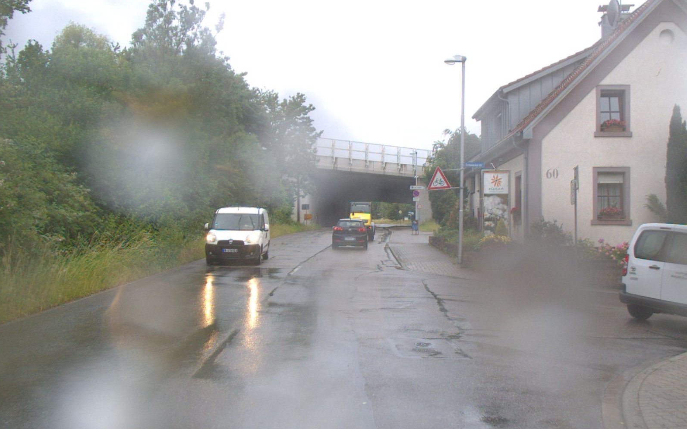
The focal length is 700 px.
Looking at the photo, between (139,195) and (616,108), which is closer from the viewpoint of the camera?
(139,195)

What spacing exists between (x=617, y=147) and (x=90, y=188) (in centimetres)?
1619

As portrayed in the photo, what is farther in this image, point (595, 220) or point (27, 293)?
point (595, 220)

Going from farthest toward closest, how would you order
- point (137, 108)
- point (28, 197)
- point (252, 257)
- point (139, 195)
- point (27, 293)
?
point (137, 108), point (252, 257), point (139, 195), point (28, 197), point (27, 293)

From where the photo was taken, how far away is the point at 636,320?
12.6m

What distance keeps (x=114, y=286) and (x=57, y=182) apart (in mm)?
2871

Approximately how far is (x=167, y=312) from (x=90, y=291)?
3.32 m

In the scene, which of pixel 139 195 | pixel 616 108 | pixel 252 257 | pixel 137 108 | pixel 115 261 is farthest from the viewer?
pixel 137 108

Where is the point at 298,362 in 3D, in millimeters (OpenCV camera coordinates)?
(-466, 1454, 7184)

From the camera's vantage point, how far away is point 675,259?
40.0ft

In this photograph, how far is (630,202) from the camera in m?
23.1

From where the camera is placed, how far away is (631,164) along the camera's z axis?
75.7 ft

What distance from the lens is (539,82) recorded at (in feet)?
88.0

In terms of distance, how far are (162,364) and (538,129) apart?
61.4ft

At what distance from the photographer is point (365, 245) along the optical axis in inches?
1307

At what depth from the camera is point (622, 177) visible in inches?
899

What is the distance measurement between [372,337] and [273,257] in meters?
16.2

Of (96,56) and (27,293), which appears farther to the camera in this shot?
(96,56)

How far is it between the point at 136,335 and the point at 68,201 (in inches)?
322

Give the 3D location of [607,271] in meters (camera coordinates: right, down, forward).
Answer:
(7.59, 1.56, 19.88)

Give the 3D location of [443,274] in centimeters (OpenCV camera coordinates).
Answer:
(284, 162, 1974)

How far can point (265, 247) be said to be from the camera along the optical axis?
76.7ft

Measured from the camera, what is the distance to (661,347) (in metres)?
9.48
